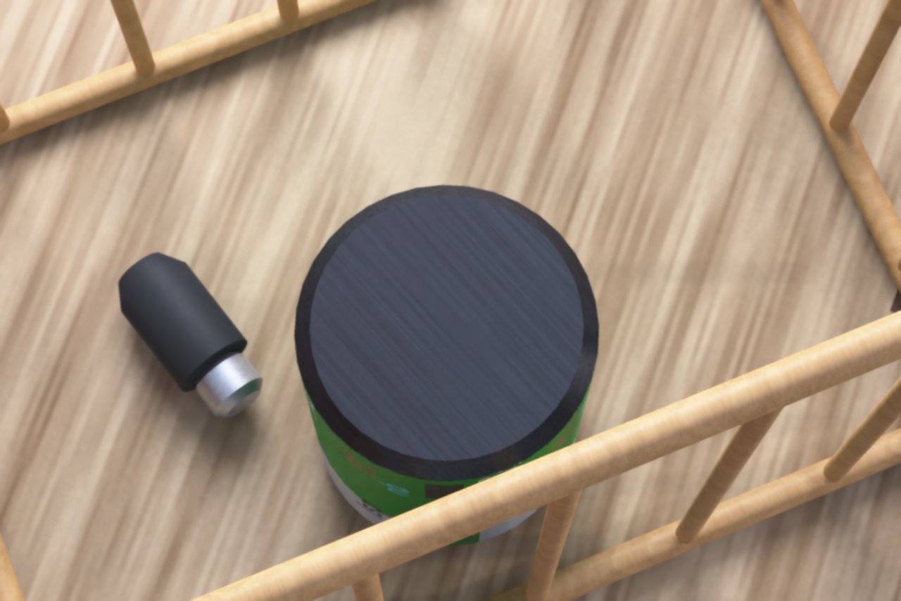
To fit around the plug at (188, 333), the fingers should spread 23 mm.
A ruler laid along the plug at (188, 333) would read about 52 mm.
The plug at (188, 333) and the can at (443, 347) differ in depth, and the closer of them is the can.
